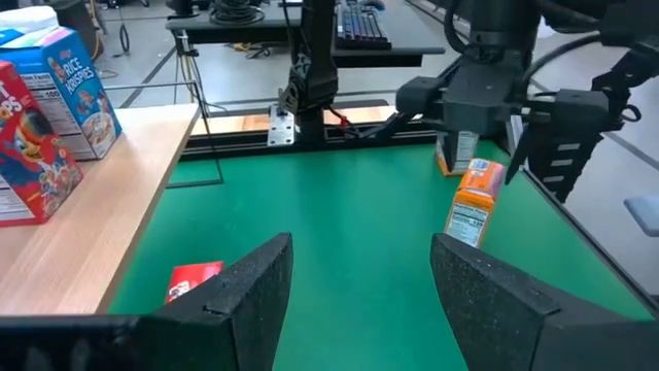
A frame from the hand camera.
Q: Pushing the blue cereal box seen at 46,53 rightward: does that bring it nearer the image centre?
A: yes
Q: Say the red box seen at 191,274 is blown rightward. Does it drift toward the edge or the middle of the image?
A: the middle
